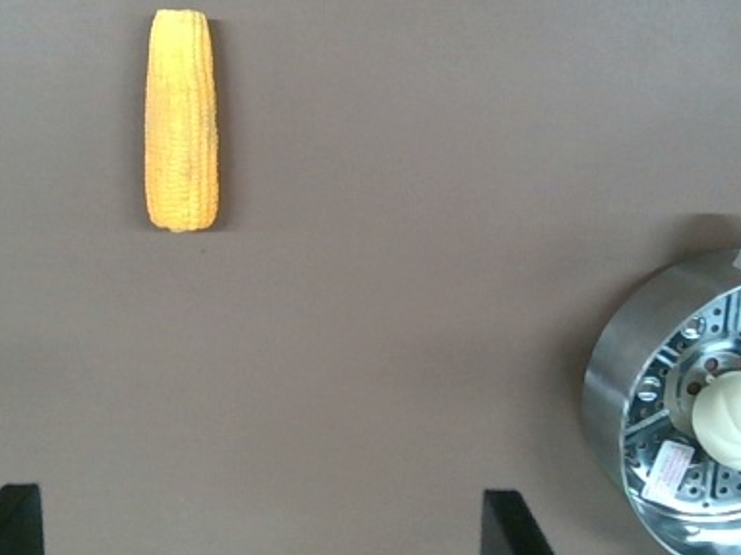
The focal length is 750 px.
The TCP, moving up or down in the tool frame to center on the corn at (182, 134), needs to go 8.7 cm up.
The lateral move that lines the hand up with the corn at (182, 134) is 7.8 cm left.
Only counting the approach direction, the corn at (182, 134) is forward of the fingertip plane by 36.0 cm.
